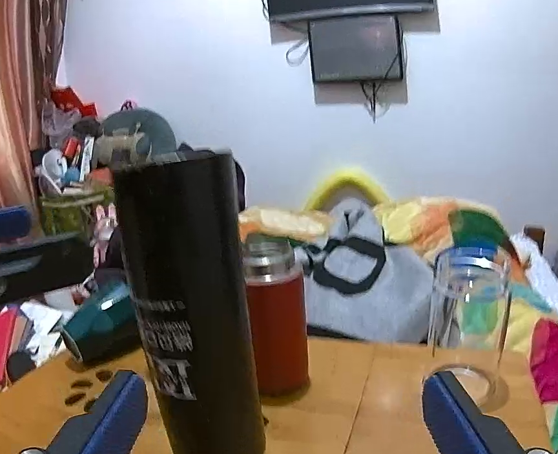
camera range to the spot at pixel (x=504, y=306):
0.27 metres.
depth of the spot at pixel (x=169, y=45):
1.91 metres.
viewer distance to the spot at pixel (x=230, y=136):
1.96 metres.
nearer to lens (the spot at pixel (x=113, y=231) / the spot at pixel (x=40, y=207)):
The spot at pixel (x=113, y=231).
